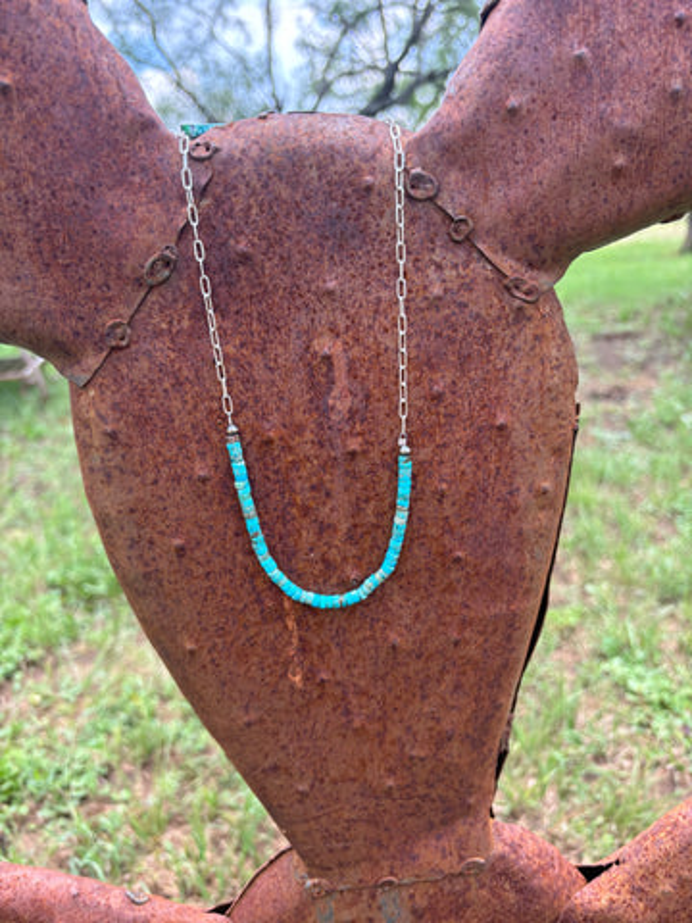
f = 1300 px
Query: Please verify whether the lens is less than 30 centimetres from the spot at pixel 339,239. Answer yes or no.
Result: no
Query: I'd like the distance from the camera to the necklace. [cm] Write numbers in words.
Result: fifty centimetres
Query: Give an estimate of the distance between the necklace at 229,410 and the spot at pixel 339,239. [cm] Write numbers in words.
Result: eight centimetres
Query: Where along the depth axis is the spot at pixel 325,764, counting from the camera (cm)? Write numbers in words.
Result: fifty-five centimetres
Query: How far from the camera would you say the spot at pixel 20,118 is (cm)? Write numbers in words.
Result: forty-eight centimetres
